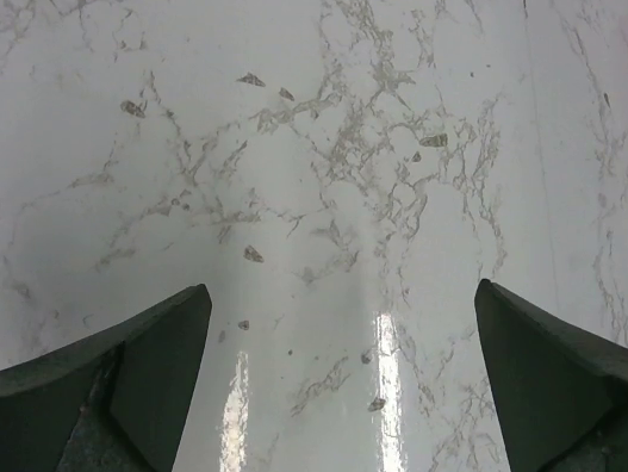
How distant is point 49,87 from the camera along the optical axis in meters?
0.20

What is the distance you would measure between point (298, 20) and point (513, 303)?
0.21 m

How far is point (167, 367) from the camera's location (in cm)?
11.7

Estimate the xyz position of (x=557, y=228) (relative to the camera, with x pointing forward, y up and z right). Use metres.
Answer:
(0.350, 0.006, 0.189)

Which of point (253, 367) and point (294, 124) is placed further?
point (294, 124)

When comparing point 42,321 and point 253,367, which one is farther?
point 253,367

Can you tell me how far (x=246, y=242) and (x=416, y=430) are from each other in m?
0.14

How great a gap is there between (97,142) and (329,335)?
14.1 centimetres

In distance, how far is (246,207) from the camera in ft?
0.76

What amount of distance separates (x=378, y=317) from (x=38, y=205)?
0.555ft

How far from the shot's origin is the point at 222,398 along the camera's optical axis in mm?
211

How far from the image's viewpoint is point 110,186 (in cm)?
20.4

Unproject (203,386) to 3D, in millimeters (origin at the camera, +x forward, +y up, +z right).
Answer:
(208, -66, -48)

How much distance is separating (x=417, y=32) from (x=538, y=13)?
0.15 metres

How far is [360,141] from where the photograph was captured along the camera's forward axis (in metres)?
0.27

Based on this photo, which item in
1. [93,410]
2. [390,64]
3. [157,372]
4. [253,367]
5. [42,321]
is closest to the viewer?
[93,410]

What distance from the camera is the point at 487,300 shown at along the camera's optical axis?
0.436ft

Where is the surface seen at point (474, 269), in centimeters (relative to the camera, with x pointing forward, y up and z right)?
(29.9, -2.2, 10.5)

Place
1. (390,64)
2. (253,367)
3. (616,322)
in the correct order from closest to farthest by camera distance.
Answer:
(253,367), (390,64), (616,322)

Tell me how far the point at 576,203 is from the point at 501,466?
0.21 m

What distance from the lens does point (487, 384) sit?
0.29 meters

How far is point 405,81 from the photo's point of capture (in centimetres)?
29.8

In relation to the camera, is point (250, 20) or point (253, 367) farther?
point (250, 20)
